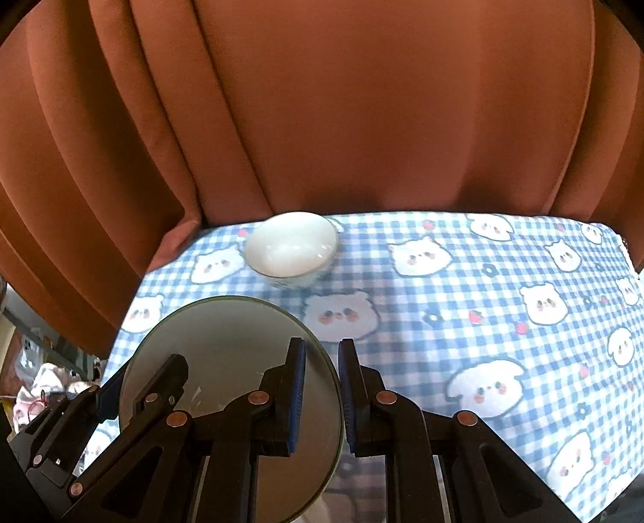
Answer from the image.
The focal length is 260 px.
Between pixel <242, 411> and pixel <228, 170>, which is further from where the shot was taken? pixel <228, 170>
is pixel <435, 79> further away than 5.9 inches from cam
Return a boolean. true
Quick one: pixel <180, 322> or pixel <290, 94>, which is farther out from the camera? pixel <290, 94>
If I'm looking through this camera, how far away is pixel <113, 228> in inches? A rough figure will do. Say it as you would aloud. sixteen inches
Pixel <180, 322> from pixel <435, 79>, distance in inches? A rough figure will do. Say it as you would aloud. sixteen inches
